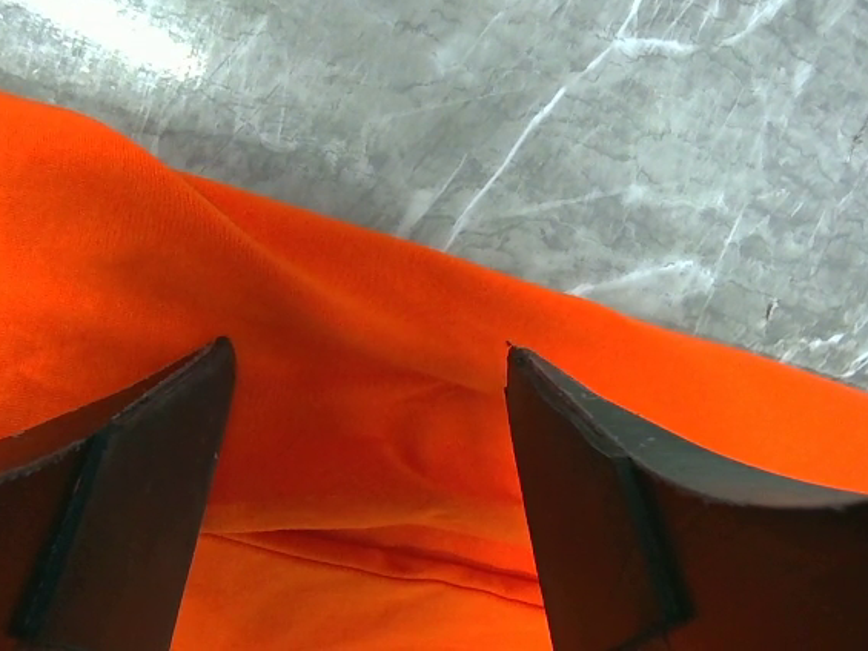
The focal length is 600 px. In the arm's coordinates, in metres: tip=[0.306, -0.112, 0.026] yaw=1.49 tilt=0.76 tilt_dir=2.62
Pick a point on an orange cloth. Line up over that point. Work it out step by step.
Orange cloth: at (69, 263)
Spot straight below the gripper: (350, 343)
Error right in the picture ≈ -0.065 m
Error up in the picture ≈ 0.025 m
Picture right, in the arm's axes = (cos(yaw), sin(yaw)) = (cos(1.49), sin(1.49)) = (0.081, 0.997)
Picture up, in the arm's axes = (-sin(yaw), cos(yaw)) = (-0.997, 0.081)
Move = error right · picture right + error up · picture up = -0.065 · (0.081, 0.997) + 0.025 · (-0.997, 0.081) = (-0.030, -0.063) m
New position = tip + move = (0.306, -0.112) + (-0.030, -0.063) = (0.276, -0.175) m
Length of the move = √((-0.030)² + (-0.063)²) = 0.070 m
Lined up before moving (within 0.02 m)? 0.070 ≥ 0.02, so no
